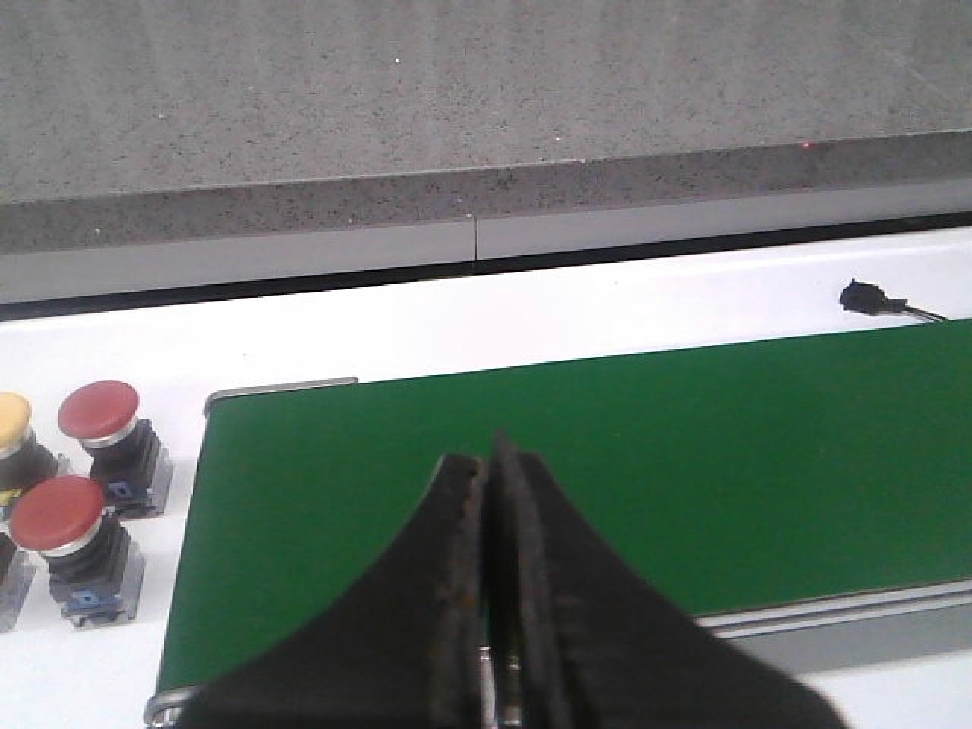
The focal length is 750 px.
Are my fingertips within 20 in of the yellow button? (yes/no) -> Yes.
Is the green belt on the gripper's right or left side? -> To center on the green belt, the arm must translate right.
Depth reading at the green belt? In inches, please. Roughly is fine. -> The camera depth at the green belt is 14 in.
